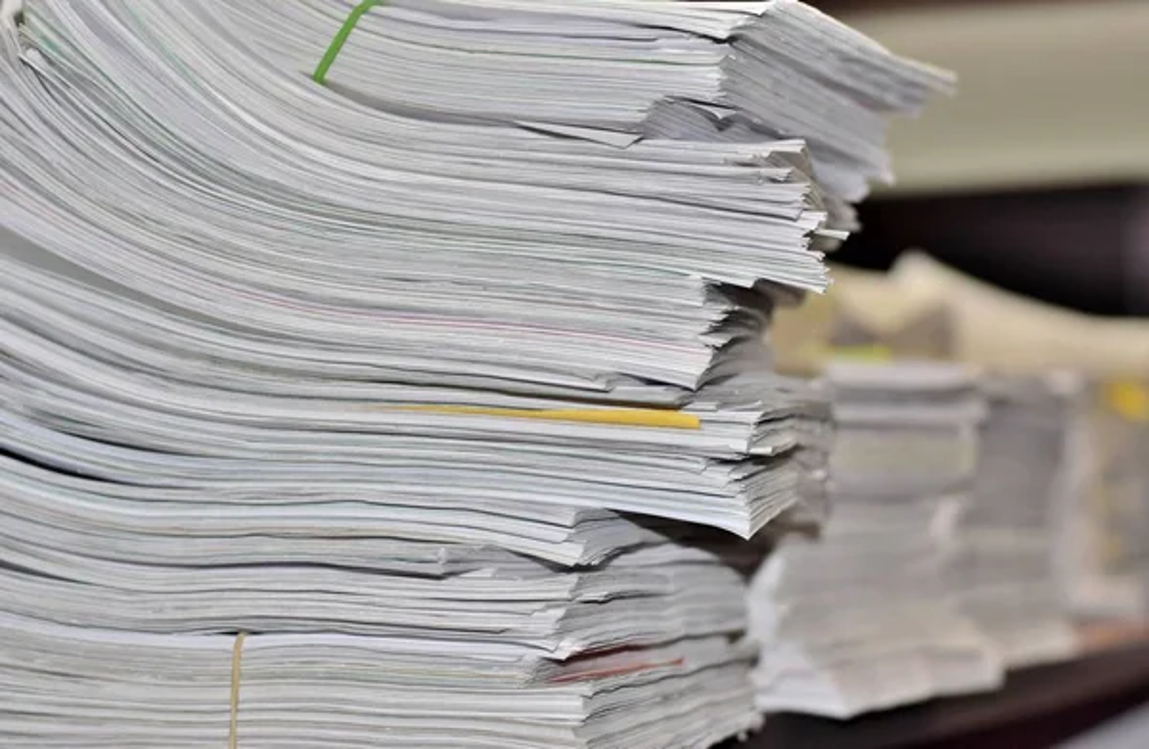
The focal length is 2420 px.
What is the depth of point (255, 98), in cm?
84.4
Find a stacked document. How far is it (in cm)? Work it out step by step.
Location: (879, 556)
Opposite edges: (837, 717), (925, 364)
Size in pixels = √((925 − 837)² + (717 − 364)²) = 364 px
Actual size ≈ 17.0 cm
Depth = focal length × actual size ÷ size in pixels = 2420 × 17.0 ÷ 364 = 113.0 cm
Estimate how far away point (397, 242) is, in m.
0.84
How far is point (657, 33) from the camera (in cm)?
80.4
